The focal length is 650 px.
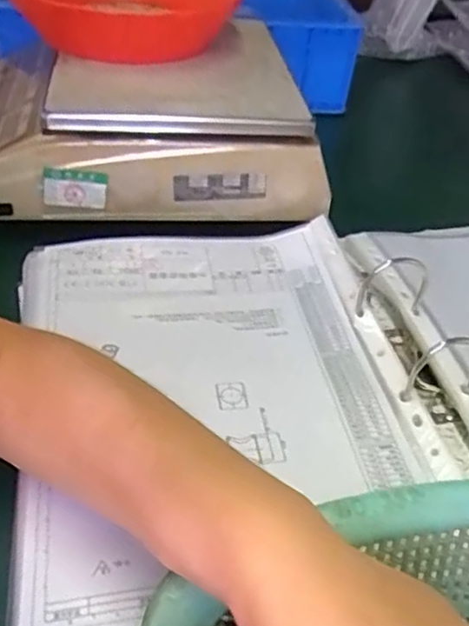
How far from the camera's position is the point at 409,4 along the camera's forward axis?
816mm

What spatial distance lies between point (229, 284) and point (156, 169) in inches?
4.24

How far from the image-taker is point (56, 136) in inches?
18.75

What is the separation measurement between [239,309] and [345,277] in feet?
0.28

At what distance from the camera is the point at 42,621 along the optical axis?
0.29 meters

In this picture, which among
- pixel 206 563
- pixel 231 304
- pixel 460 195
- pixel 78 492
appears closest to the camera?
pixel 206 563

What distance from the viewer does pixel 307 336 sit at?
440 mm

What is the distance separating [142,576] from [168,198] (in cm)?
29.7

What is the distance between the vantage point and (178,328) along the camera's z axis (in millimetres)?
439

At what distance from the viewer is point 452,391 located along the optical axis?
16.28 inches

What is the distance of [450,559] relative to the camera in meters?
0.29

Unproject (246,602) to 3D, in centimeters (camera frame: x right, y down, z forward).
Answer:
(0.4, 9.7, 21.7)

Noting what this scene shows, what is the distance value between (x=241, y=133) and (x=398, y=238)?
0.522 feet

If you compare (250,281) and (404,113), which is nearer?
(250,281)

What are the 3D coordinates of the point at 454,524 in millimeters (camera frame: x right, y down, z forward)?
(95, 92, 276)

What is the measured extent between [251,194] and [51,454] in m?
0.30

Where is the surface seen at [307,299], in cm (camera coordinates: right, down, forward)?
(5.4, -1.0, 47.0)

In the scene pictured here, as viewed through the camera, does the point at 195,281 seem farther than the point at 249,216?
No

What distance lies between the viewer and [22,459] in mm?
309

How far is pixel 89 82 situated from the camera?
514 mm

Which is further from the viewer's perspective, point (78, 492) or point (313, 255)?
point (313, 255)

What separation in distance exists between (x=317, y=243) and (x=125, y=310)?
159mm

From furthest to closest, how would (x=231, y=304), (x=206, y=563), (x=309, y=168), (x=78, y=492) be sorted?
(x=309, y=168) → (x=231, y=304) → (x=78, y=492) → (x=206, y=563)
